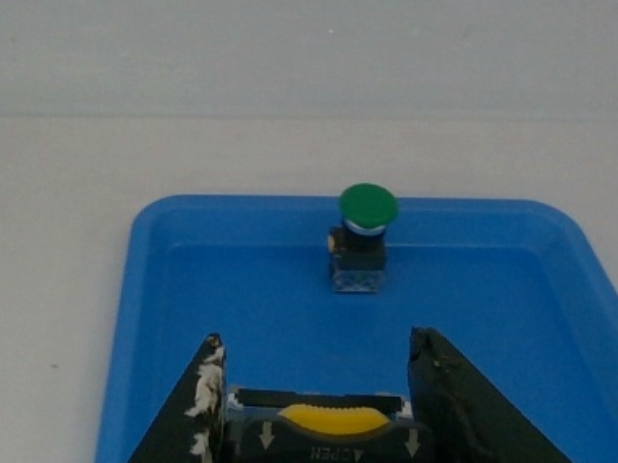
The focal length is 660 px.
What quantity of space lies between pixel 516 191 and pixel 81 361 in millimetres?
379

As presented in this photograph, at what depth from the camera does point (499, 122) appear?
0.654m

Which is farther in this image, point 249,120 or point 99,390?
point 249,120

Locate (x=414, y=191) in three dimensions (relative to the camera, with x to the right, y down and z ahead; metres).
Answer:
(0.088, -0.033, 0.557)

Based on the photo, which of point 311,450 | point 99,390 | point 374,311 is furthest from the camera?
point 374,311

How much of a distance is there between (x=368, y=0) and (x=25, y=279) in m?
0.378

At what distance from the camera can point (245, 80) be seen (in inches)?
24.09

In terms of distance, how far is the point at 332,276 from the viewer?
45.0 cm

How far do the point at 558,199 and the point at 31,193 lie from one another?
1.439 ft

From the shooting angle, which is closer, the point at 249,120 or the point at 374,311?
the point at 374,311

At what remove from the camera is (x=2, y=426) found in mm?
372

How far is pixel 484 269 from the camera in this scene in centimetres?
49.6

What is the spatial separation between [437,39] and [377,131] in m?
0.103

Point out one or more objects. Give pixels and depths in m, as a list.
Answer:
- shallow blue tray [120,356]: 0.375 m

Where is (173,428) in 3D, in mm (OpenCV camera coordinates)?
(-16, 23, 75)

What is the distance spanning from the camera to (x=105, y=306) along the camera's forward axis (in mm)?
437

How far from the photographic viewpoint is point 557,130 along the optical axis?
65.2 centimetres

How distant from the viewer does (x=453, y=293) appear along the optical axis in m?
0.475
